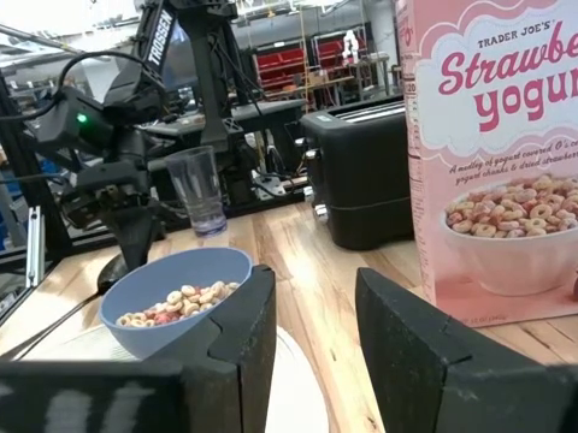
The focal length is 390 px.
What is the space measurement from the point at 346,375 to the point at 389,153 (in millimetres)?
261

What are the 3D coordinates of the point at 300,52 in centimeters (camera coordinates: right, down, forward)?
(11.4, -165.3, 397.4)

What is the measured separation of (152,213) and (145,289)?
0.10m

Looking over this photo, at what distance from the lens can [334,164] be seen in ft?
1.57

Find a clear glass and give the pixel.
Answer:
(200,194)

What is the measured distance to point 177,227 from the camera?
0.75 m

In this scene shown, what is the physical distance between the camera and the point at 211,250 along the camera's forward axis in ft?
1.42

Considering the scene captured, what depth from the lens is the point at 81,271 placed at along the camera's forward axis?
2.183 feet

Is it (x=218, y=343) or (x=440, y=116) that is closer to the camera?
(x=218, y=343)

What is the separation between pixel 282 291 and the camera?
0.47 meters

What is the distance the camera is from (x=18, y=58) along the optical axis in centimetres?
368.1

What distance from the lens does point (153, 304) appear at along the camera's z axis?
0.42 m

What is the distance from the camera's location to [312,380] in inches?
12.69

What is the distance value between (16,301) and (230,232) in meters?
0.35

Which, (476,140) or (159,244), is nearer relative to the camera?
(476,140)

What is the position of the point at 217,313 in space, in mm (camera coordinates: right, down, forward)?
(-14, 19, 77)

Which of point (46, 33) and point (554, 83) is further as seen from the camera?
point (46, 33)

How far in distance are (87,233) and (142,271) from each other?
1.407 feet
